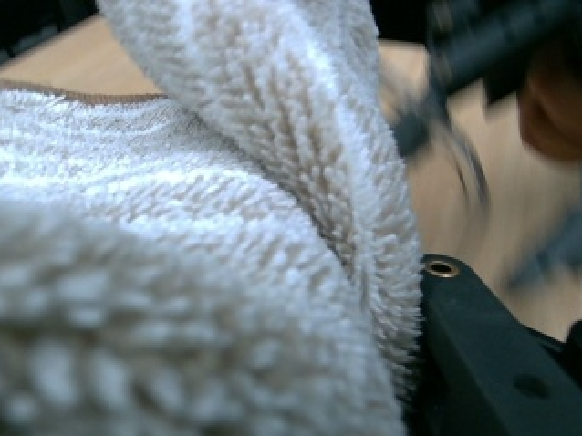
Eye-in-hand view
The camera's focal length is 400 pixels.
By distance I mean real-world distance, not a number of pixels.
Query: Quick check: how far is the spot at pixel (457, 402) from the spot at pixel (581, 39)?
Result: Roughly 5.6 inches in a straight line.
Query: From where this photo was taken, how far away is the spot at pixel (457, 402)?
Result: 2.4 inches.
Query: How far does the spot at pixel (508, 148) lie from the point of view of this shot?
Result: Maybe 12.4 inches.
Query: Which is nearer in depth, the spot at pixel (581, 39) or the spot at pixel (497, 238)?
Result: Should be the spot at pixel (581, 39).
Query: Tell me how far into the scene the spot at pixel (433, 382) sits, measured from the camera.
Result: That's 2.9 inches.
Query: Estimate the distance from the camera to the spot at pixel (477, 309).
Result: 3.0 inches, roughly.
